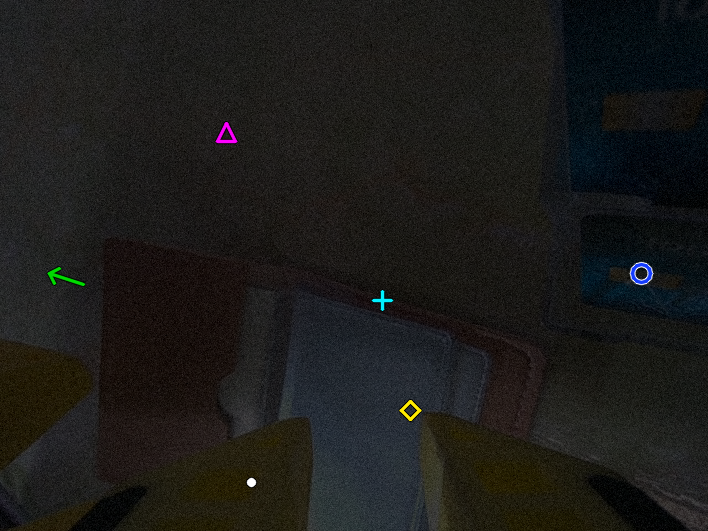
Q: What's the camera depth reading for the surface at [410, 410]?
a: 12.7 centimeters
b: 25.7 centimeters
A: a
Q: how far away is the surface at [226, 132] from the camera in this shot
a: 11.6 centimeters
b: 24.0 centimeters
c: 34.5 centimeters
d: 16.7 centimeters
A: d
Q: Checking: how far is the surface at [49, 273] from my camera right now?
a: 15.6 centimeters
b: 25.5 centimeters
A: b
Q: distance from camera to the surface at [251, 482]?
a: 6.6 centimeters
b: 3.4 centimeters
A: a
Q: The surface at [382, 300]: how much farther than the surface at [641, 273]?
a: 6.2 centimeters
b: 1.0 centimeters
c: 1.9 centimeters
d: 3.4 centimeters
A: a
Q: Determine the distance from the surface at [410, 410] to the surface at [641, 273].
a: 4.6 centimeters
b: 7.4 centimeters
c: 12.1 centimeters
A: b
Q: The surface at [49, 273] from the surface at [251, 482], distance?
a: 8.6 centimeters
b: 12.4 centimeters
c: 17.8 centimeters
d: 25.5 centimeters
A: d
